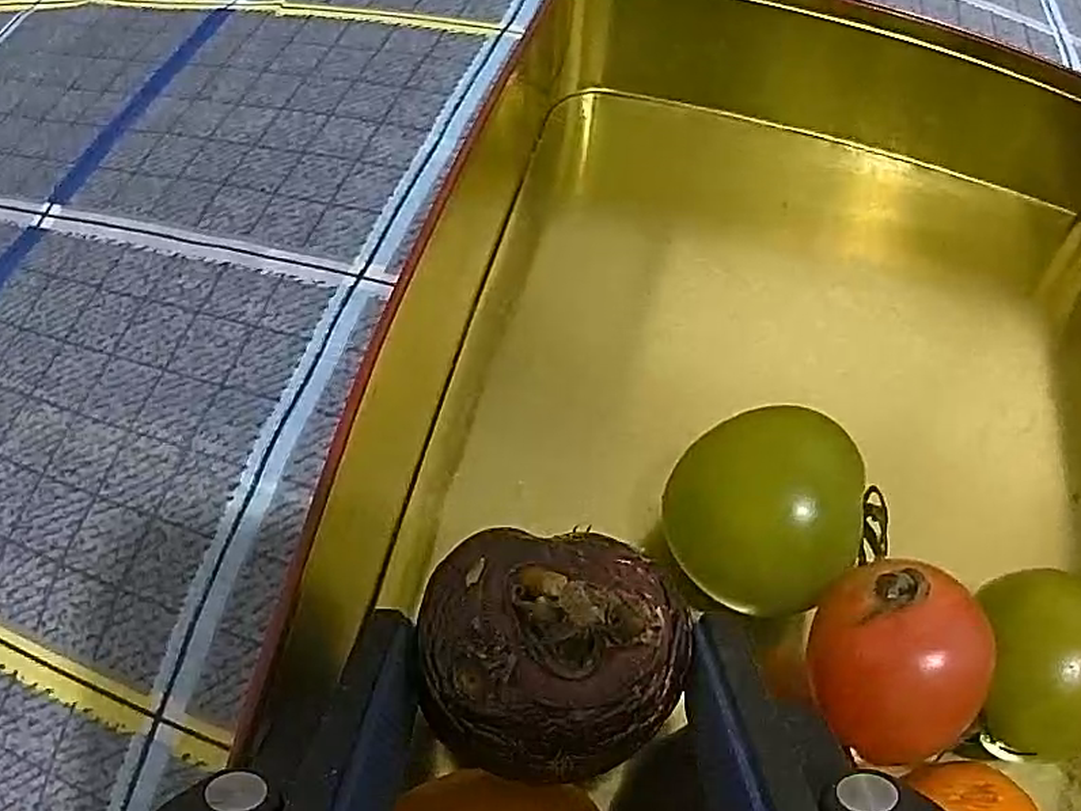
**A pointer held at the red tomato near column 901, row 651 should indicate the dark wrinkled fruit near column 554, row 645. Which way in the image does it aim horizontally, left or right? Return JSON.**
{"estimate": "left"}

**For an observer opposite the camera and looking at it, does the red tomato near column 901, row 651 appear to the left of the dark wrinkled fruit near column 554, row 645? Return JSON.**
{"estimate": "yes"}

